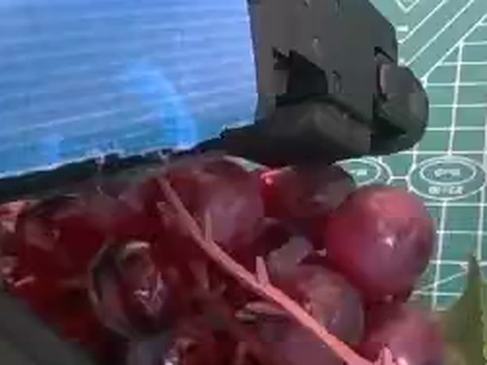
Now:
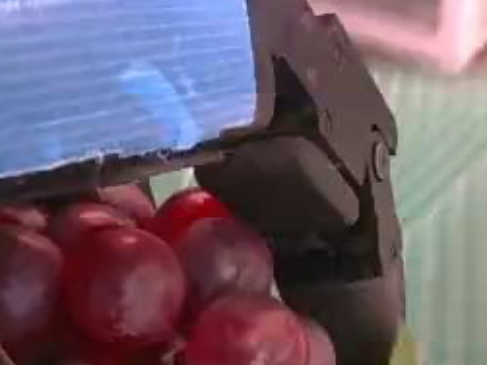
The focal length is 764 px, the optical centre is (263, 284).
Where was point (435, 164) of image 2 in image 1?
out of view
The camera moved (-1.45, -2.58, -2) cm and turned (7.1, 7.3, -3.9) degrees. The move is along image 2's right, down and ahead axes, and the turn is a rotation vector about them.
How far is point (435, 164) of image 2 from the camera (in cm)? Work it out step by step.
Same point in image 1: out of view, so can't triangulate
Estimated depth ≈ 29.9 cm
